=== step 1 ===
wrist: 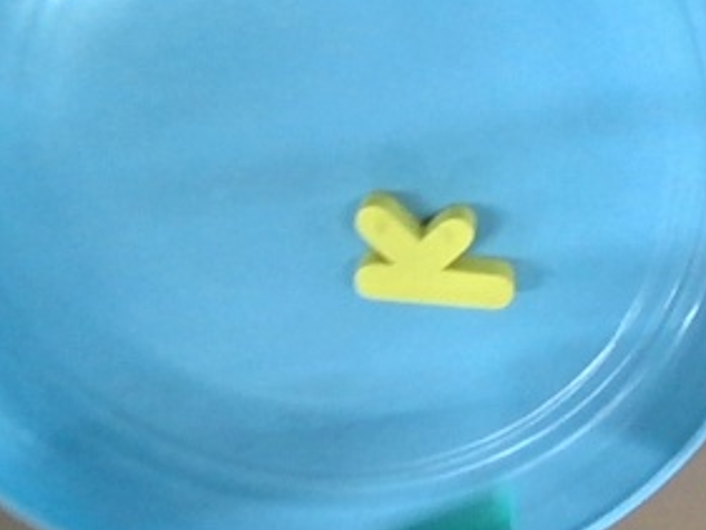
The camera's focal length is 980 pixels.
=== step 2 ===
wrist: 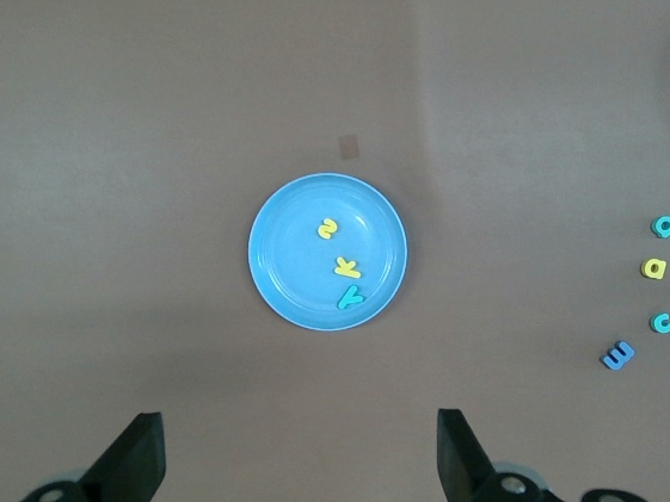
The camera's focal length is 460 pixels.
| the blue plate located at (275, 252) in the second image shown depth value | 0.59 m |
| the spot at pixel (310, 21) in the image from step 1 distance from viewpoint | 0.19 m |
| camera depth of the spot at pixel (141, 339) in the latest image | 0.62 m |
